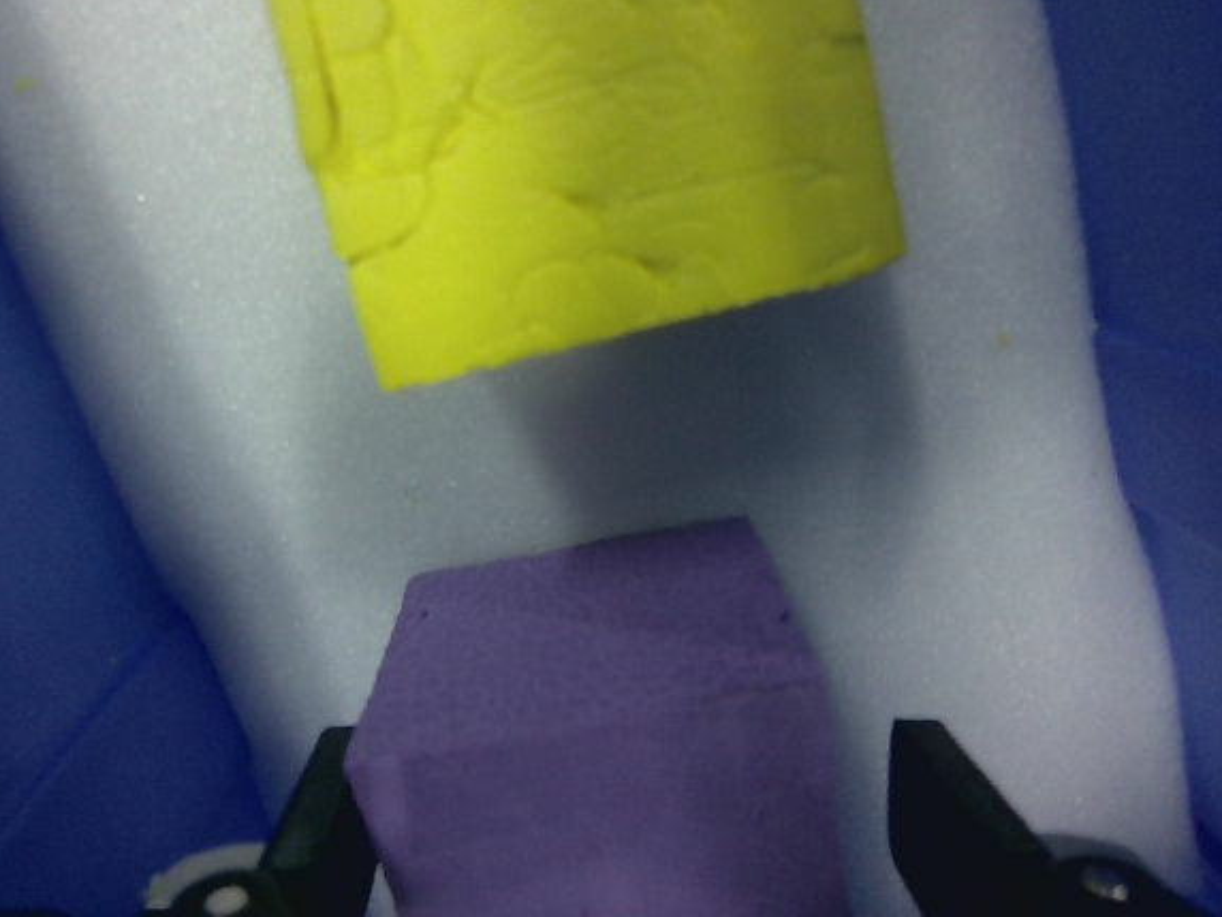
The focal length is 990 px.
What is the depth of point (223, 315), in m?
0.163
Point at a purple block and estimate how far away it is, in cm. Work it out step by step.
Position in the image: (601, 749)
Edge pixels: (351, 747), (831, 716)
Size in the image = √((831 - 351)² + (747 - 716)²) = 481 px
Real size ≈ 6.2 cm
Depth = focal length × real size / size in the image = 990 × 6.2 / 481 = 12.8 cm
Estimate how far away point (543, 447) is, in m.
0.171
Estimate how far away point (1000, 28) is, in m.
0.154
